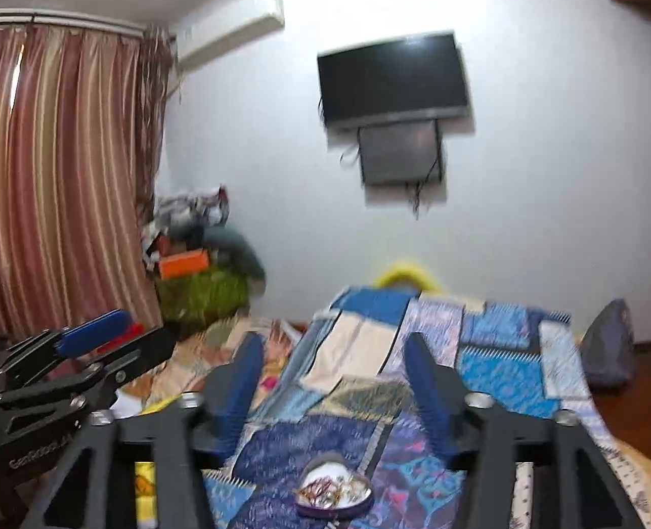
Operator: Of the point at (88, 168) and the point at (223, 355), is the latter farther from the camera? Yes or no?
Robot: no
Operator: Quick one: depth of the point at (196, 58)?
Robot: Its depth is about 1.76 metres.
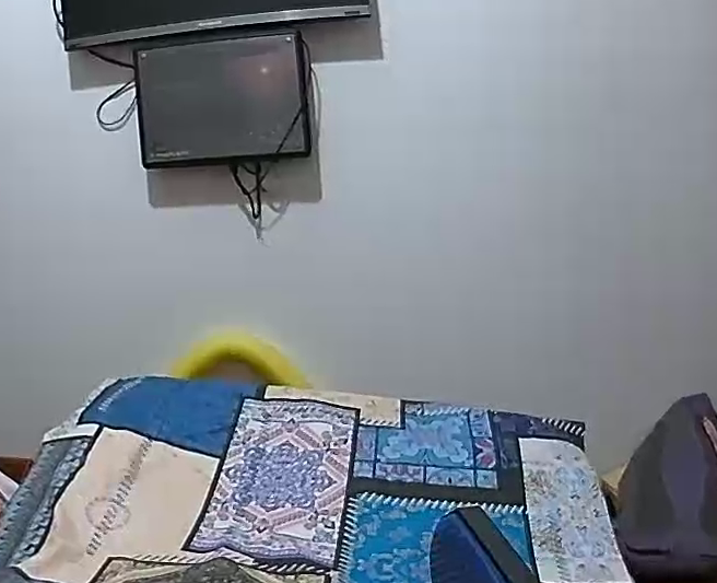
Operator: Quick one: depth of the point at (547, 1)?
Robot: Its depth is about 1.49 metres.
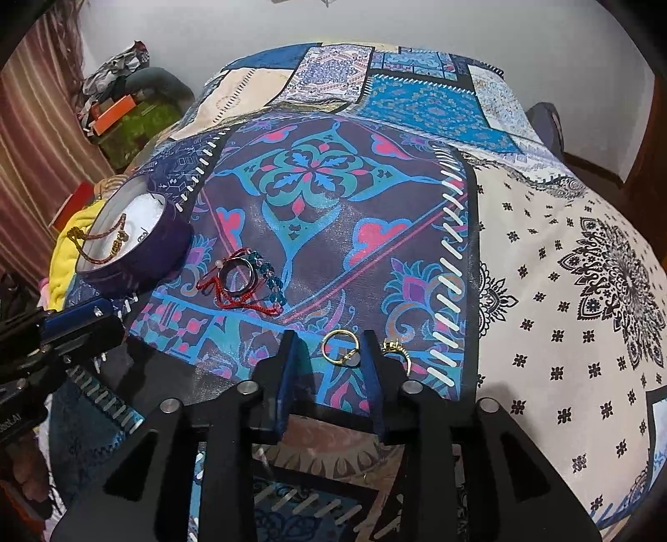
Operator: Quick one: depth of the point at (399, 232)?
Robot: Its depth is about 0.14 metres.
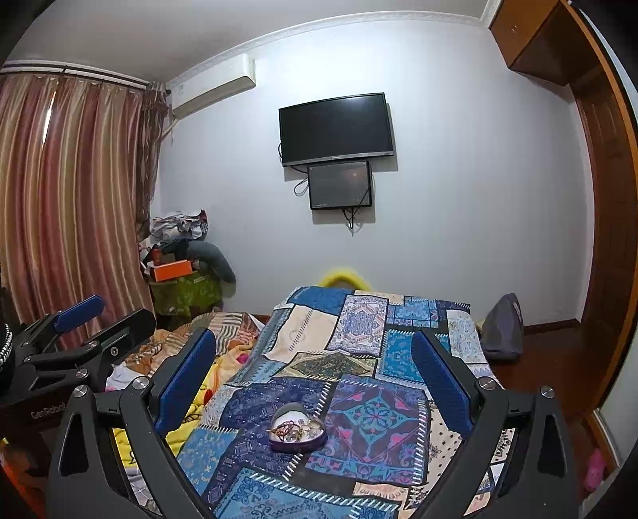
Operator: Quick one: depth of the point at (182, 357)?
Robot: Its depth is about 0.08 metres.
